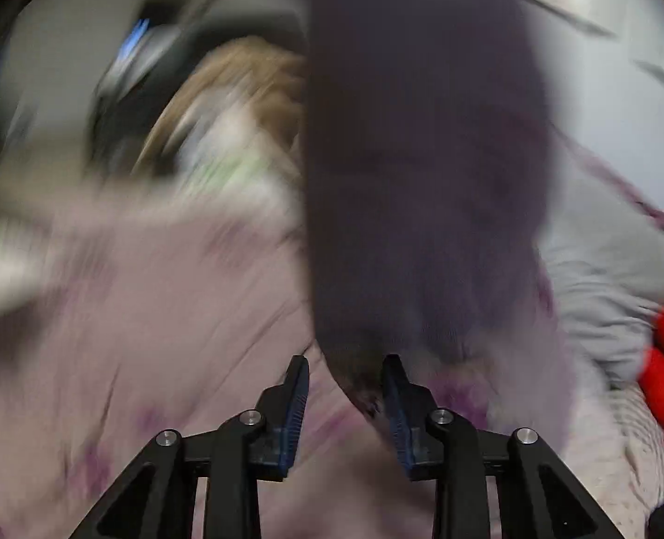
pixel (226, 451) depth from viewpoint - 56 millimetres.
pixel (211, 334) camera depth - 208 millimetres.
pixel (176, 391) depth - 164 millimetres.
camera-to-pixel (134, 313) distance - 196 millimetres.
